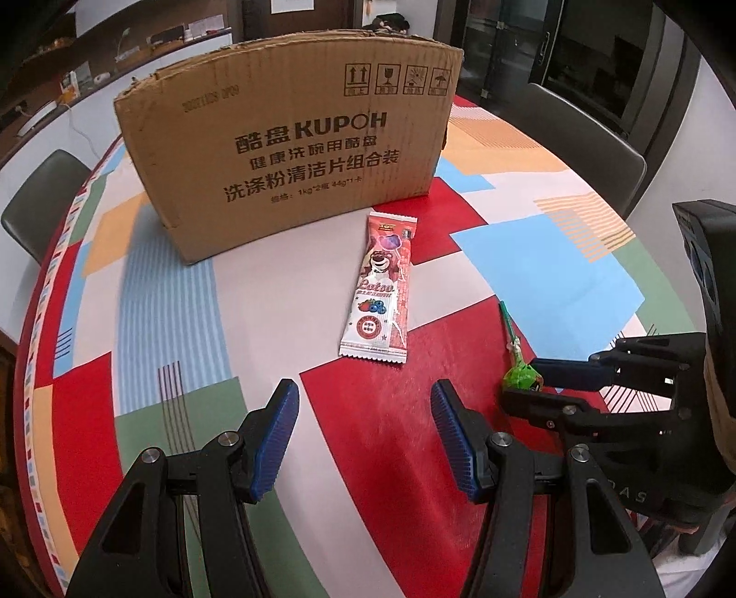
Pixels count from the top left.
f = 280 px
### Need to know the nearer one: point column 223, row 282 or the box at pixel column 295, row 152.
It looks like the box at pixel column 295, row 152 is nearer.

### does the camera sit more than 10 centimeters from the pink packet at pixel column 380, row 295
Yes.

